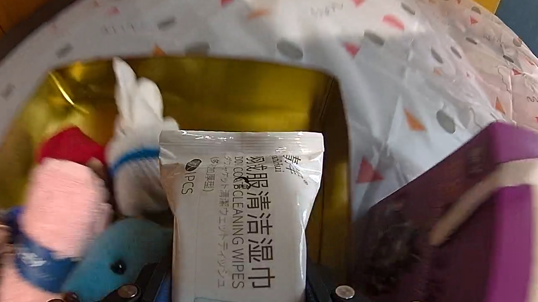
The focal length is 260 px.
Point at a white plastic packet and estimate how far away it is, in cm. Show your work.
Position in the image: (240, 191)
Edges: (174, 241), (305, 243)
Size in the image = √((305 - 174)² + (243 - 241)²) = 131 px
Physical size ≈ 5.1 cm
Distance from the camera = focal length · physical size / size in the image = 260 · 5.1 / 131 = 10.1 cm
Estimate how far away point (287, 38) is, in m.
0.25
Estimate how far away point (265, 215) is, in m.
0.10
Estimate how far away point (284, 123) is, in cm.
20.8
